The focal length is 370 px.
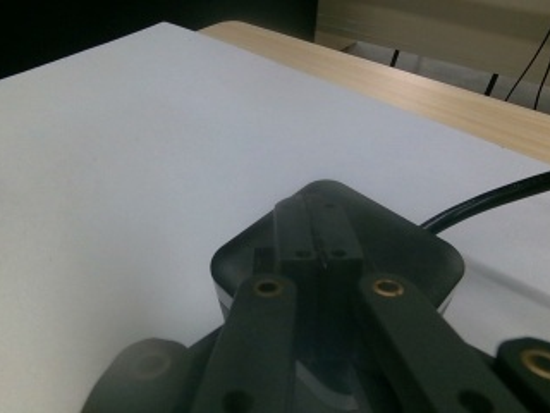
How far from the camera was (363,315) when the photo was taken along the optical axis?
0.069 m

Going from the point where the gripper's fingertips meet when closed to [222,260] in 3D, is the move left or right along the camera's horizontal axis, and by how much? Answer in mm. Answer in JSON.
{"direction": "left", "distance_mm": 22}

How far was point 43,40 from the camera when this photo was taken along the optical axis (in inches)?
23.87

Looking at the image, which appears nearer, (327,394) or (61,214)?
(327,394)

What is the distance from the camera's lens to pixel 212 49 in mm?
385

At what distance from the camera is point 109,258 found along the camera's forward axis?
192mm

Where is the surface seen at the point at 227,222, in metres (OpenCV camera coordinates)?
(-0.026, 0.009, 0.207)

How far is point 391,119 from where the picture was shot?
275mm

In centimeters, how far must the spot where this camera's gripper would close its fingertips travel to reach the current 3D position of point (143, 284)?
10.3

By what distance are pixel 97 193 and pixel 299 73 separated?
0.203m

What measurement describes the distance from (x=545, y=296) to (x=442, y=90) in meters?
0.226

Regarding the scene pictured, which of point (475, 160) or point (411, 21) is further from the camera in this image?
point (411, 21)

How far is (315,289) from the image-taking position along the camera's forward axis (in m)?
0.079

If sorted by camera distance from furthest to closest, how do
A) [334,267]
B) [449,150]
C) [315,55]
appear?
[315,55] > [449,150] > [334,267]

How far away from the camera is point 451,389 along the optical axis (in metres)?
0.049

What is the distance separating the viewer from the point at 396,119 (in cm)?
27.5

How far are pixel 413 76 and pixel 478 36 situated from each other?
1.062 meters

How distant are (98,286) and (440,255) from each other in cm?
15.6

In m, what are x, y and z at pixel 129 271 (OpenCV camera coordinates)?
(-0.073, 0.032, 0.186)

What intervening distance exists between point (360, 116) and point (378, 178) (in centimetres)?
7.1

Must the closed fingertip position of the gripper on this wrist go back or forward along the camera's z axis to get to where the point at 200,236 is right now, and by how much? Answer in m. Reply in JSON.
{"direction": "forward", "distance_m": 0.088}

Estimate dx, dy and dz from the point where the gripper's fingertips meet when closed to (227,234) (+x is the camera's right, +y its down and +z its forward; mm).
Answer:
(-33, 9, 88)

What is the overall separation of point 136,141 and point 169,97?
0.066m

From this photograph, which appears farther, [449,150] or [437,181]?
[449,150]

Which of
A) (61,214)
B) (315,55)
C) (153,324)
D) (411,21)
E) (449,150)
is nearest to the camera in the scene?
(153,324)

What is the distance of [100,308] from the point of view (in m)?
0.171

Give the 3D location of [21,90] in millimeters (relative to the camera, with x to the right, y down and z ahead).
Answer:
(-234, -107, 340)
